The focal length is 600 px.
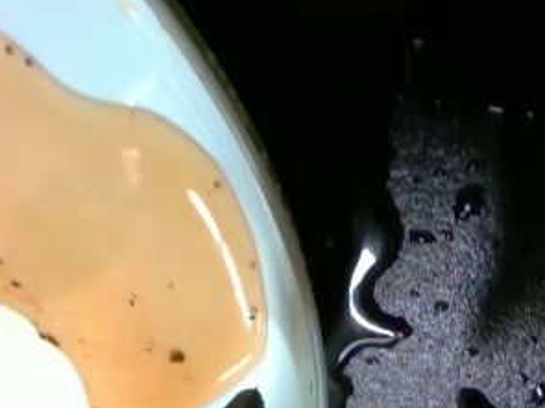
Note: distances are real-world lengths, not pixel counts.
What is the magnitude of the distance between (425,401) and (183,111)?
0.069 m

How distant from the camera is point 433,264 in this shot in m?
0.096

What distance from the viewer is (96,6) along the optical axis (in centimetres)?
8.8

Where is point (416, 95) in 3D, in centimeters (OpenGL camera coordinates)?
(2.1, 1.6, -8.4)

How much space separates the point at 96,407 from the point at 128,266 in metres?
0.038

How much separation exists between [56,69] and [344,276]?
55 millimetres

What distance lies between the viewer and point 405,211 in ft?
0.306

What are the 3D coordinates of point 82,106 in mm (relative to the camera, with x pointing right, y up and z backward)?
(-28, 15, -96)

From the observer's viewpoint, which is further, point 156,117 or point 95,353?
point 95,353

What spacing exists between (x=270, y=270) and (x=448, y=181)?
0.106ft

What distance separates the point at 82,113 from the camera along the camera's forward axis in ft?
0.317

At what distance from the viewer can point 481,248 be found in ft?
0.303

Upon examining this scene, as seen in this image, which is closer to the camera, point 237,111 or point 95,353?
point 237,111

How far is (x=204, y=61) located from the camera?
0.087m

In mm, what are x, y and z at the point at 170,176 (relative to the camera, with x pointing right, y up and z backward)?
(-15, 4, -97)

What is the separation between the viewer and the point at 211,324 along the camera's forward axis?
10.9 centimetres

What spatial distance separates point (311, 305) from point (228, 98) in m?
0.038

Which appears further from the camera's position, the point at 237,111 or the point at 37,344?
the point at 37,344

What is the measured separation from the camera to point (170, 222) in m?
0.101

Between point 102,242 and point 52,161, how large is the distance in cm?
1.6

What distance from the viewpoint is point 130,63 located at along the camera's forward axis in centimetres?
9.0
